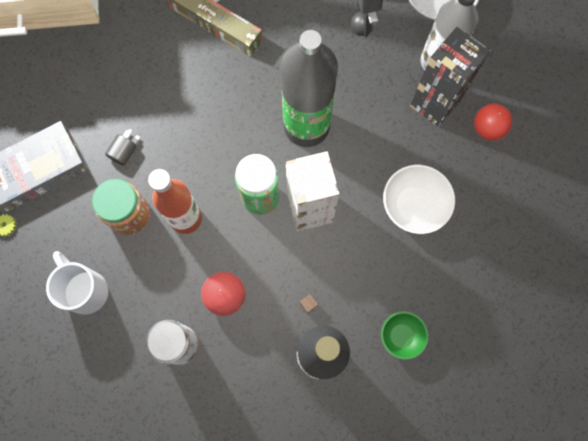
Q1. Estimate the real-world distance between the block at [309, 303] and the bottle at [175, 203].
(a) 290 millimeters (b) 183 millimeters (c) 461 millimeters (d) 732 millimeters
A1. a

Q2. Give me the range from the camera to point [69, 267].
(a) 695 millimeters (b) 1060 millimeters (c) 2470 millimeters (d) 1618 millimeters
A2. b

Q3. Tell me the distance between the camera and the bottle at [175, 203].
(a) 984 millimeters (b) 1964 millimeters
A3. a

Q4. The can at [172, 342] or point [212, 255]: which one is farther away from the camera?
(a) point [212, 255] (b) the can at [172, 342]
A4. a

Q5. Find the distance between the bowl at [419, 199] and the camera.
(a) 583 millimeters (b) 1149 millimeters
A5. b

